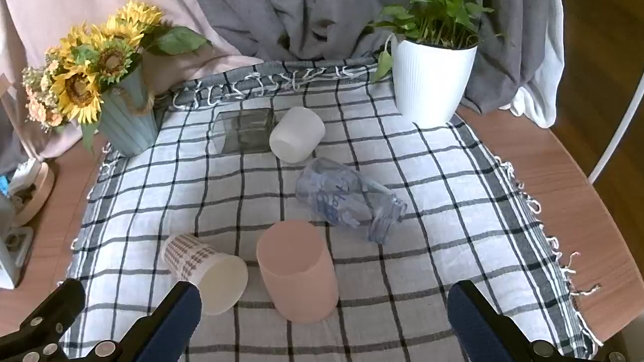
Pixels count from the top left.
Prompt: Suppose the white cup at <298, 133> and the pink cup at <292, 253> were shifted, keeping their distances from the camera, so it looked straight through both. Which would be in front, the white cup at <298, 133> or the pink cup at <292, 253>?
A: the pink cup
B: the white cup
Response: A

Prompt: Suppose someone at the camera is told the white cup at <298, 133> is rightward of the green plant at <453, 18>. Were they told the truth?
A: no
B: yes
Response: A

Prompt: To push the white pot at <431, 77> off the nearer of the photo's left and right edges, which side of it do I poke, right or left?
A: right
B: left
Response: B

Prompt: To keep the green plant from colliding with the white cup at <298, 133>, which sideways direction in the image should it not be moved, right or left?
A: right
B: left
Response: B

